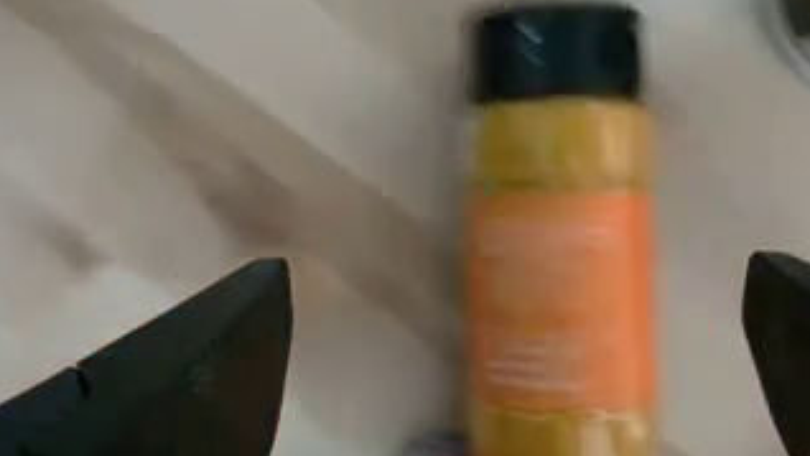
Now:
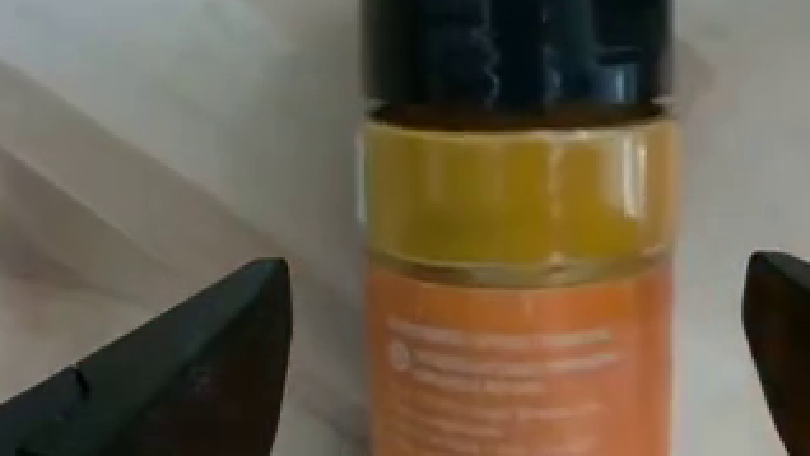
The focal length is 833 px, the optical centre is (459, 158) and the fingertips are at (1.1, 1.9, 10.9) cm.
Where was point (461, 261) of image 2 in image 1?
[522, 175]
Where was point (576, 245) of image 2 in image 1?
[587, 168]
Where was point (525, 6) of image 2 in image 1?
[560, 42]
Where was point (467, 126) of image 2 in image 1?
[527, 105]
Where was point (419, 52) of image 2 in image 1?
[499, 69]
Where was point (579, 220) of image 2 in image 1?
[588, 155]
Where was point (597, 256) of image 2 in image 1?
[599, 175]
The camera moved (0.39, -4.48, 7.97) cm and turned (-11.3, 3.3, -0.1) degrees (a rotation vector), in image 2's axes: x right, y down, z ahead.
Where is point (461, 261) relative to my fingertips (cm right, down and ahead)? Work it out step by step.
Same point in image 1: (522, 175)
Lens distortion: small
Corrected for the turn = (522, 175) rotated by (11.3, -3.3, 0.1) degrees = (474, 9)
Disparity in y = 9 - 261 = -252 px
Pixels from centre = 9 - 158 = -149 px
Depth = (focal length × move down - pixels from centre × move ahead) / disparity = (833 × (-4.48) - (-149) × 7.97) / (-252) = (-3731.84 - (-1187.53)) / (-252) = -2544.31 / (-252) = 10.1 cm
Right of the camera = (x - centre x) × depth / focal length = (461 - 459) × 10.1 / 833 = 0.0 cm
Down from the camera = (y - centre y) × depth / focal length = (261 - 158) × 10.1 / 833 = 1.2 cm
Offset = (right, down, depth) - fingertips = (0.0, 1.2, 10.1) - (1.1, 1.9, 10.9) = (-1.1, -0.7, -0.8) cm
Would the fingertips close on that exact spot? yes
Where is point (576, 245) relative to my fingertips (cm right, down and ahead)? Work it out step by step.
Same point in image 1: (587, 168)
Lens distortion: small
Corrected for the turn = (587, 168) rotated by (11.3, -3.3, 0.1) degrees = (540, 3)
Disparity in y = 3 - 245 = -242 px
Pixels from centre = 3 - 158 = -155 px
Depth = (focal length × move down - pixels from centre × move ahead) / disparity = (833 × (-4.48) - (-155) × 7.97) / (-242) = (-3731.84 - (-1235.35)) / (-242) = -2496.49 / (-242) = 10.3 cm
Right of the camera = (x - centre x) × depth / focal length = (576 - 459) × 10.3 / 833 = 1.4 cm
Down from the camera = (y - centre y) × depth / focal length = (245 - 158) × 10.3 / 833 = 1.1 cm
Offset = (right, down, depth) - fingertips = (1.4, 1.1, 10.3) - (1.1, 1.9, 10.9) = (0.3, -0.8, -0.6) cm
Would the fingertips close on that exact spot? yes
